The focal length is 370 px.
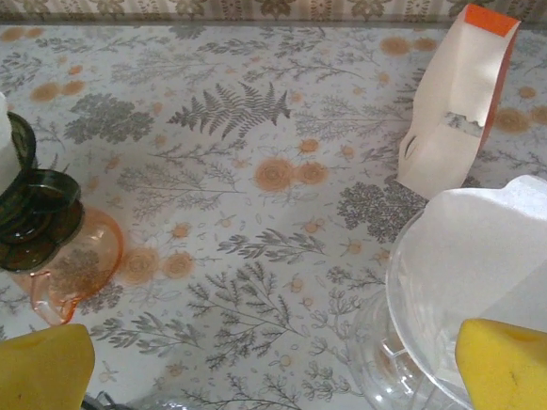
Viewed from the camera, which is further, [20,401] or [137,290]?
[137,290]

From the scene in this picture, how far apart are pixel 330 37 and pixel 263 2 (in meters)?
0.13

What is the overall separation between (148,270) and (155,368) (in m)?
0.09

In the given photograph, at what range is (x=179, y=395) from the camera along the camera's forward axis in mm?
311

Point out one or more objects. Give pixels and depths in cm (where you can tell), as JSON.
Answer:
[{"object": "white paper coffee filter", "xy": [493, 246], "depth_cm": 18.6}, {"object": "clear glass dripper", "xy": [409, 351]}]

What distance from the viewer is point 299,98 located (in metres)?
0.47

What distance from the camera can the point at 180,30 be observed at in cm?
56.5

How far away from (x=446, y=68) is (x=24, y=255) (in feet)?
1.27

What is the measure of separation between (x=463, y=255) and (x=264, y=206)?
23.6 cm

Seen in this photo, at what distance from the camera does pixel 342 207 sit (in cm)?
38.8

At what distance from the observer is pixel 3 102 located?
0.795 feet

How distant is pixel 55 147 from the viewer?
18.26 inches

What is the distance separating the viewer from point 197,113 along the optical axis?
1.553 ft

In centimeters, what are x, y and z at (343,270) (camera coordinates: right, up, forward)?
(6.7, -6.3, 35.4)

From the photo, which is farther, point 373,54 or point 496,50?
point 373,54

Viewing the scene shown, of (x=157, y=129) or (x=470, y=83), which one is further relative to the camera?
(x=157, y=129)

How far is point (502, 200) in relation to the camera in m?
0.17

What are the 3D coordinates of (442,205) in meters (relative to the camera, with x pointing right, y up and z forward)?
(0.082, 0.000, 0.178)
